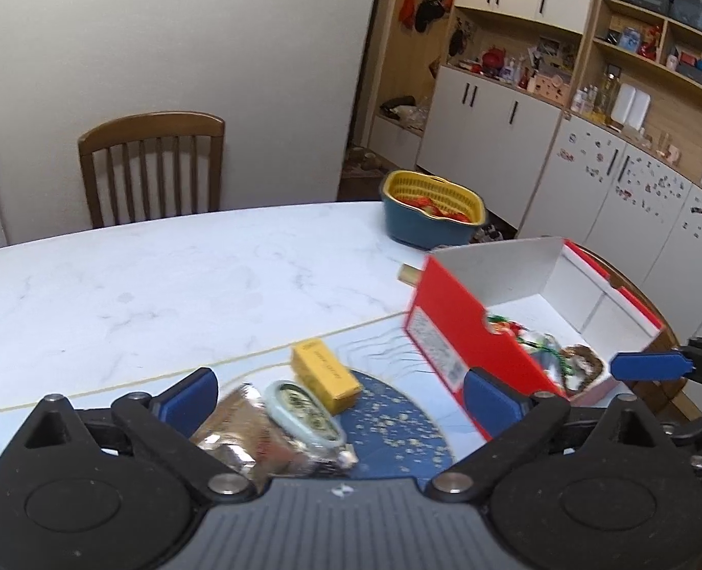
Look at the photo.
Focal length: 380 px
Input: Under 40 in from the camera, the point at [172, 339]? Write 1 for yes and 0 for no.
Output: 1
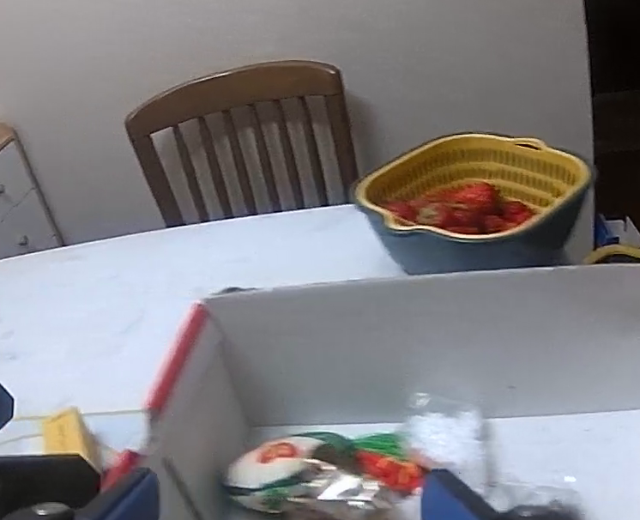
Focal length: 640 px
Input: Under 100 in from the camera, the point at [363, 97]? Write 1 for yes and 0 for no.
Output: 1
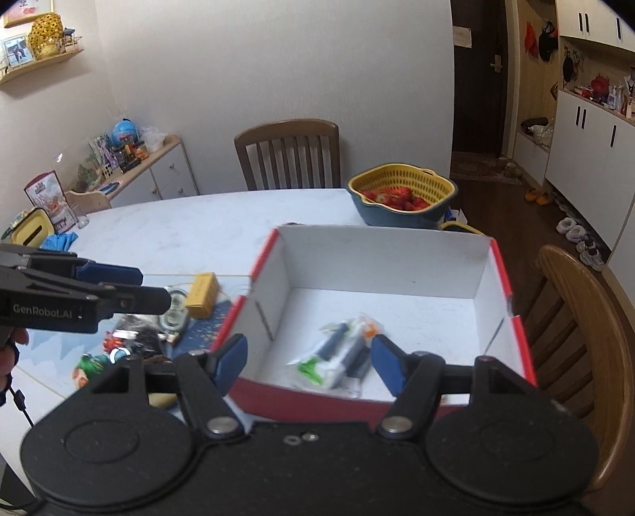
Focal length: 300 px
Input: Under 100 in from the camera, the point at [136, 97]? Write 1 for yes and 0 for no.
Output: 1
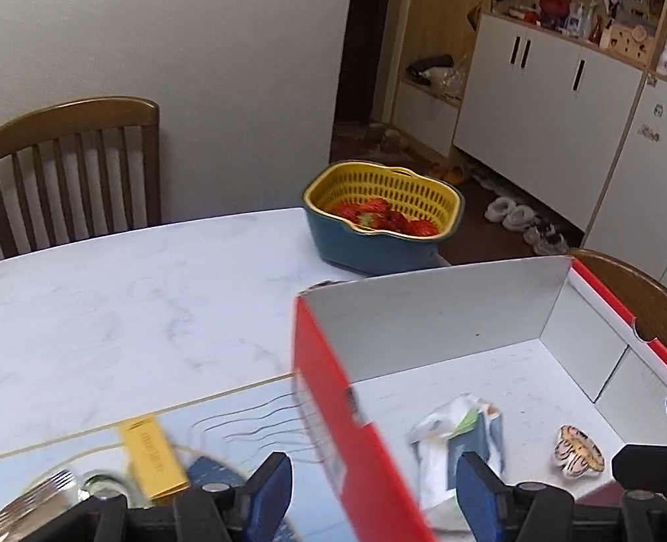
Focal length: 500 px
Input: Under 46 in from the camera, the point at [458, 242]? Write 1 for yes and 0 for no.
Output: 0
